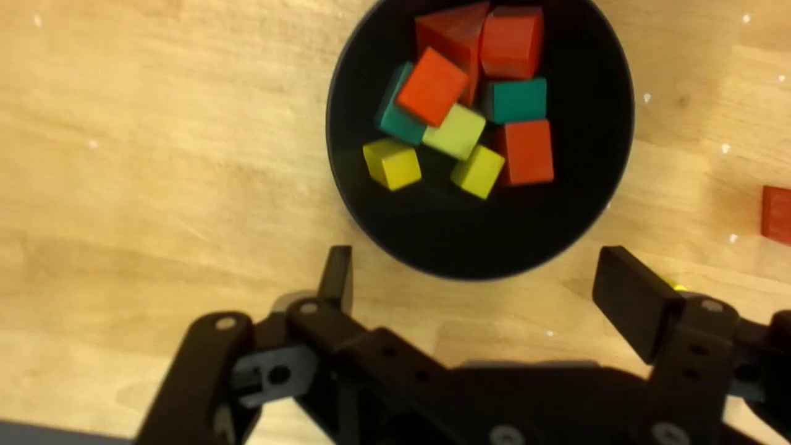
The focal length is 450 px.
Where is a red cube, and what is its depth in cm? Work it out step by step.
Location: (432, 86)
Endpoints: (414, 115), (449, 62)
Size in pixels = sqrt((449 - 414)^2 + (115 - 62)^2) = 64 px
Real size ≈ 3.4 cm
Distance from the camera = focal length * real size / size in pixels = 450 * 3.4 / 64 = 23.9 cm
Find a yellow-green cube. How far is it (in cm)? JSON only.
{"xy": [455, 131], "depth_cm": 27.4}
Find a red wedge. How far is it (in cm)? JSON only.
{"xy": [453, 34], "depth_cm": 25.3}
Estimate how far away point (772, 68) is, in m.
0.316
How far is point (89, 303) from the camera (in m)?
0.321
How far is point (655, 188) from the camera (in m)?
0.331
